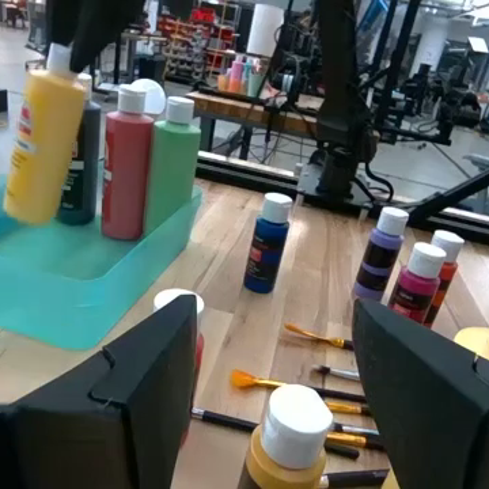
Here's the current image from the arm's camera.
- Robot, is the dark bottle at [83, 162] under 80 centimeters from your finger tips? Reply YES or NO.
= YES
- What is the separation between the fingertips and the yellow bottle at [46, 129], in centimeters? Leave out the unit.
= 34.2
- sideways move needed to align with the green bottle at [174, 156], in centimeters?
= 7.8 left
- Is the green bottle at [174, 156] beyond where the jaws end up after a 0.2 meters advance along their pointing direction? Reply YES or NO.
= YES
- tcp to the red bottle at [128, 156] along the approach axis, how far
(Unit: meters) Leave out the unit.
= 0.376
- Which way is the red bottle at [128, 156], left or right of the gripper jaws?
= left
